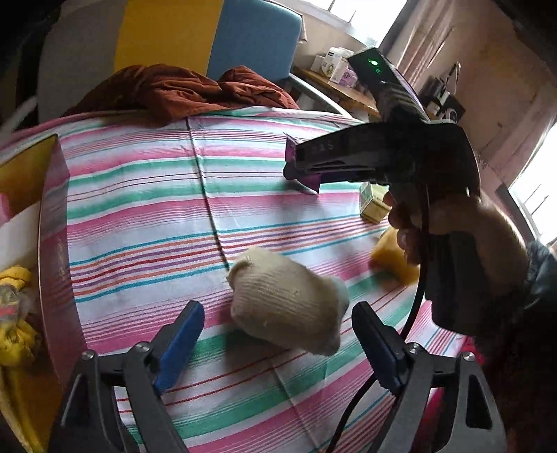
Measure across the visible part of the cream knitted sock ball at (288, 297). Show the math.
Real span: about 4.8 cm
Edges: (271, 343), (301, 264)
Span in the image = sqrt((301 - 271)^2 + (343 - 264)^2) = 85 px
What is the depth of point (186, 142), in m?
0.23
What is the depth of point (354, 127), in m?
0.11
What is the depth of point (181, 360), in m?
0.08
